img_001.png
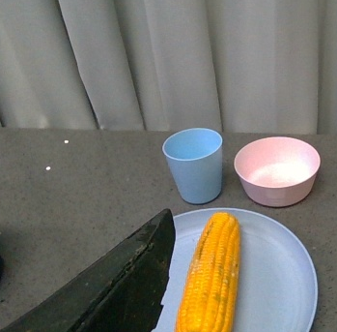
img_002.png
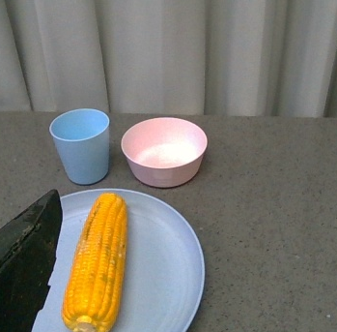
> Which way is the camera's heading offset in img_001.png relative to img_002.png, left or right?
left
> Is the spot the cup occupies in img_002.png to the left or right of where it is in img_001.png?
left
